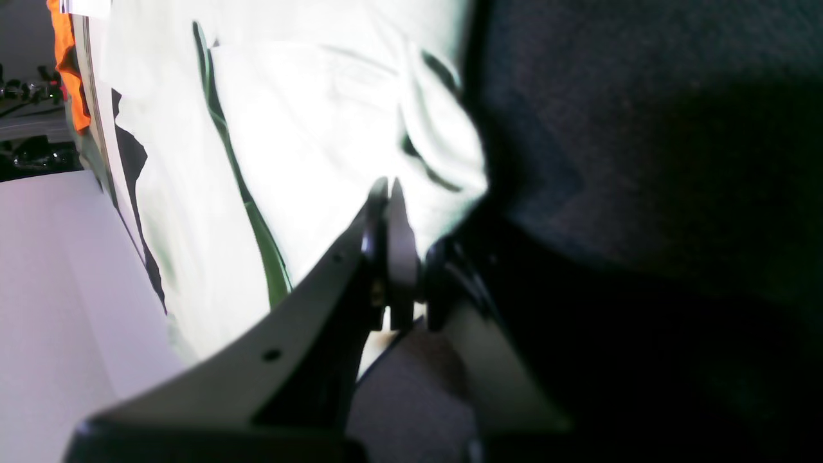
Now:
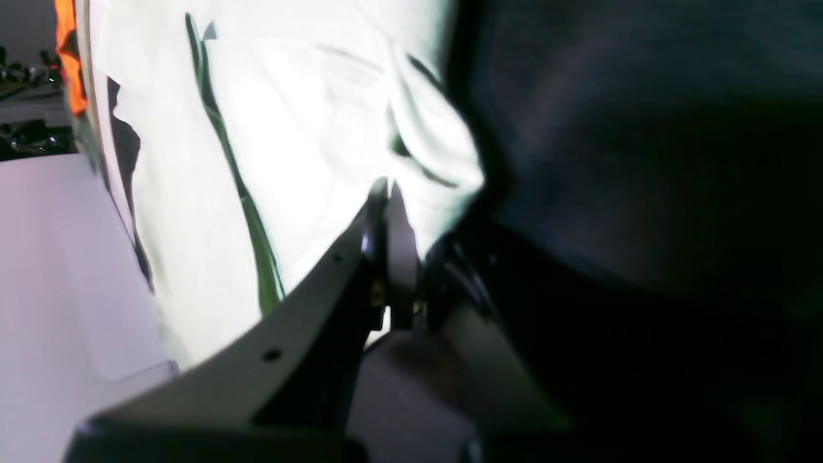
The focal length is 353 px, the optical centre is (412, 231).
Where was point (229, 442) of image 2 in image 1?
on the gripper
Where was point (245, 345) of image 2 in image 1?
on the gripper
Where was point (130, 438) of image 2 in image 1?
on the gripper
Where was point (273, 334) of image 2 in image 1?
on the gripper
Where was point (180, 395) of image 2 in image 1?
on the gripper
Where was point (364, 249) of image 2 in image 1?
on the gripper
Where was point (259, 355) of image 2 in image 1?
on the gripper
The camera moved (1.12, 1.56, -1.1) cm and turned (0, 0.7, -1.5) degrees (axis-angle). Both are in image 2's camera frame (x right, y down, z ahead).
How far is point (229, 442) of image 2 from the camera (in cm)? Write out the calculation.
Same point in image 1: it moves with the camera, so can't triangulate
Estimated depth ≈ 3.7 cm
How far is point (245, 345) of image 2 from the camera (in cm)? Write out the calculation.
Same point in image 1: it moves with the camera, so can't triangulate
Estimated depth ≈ 6.0 cm
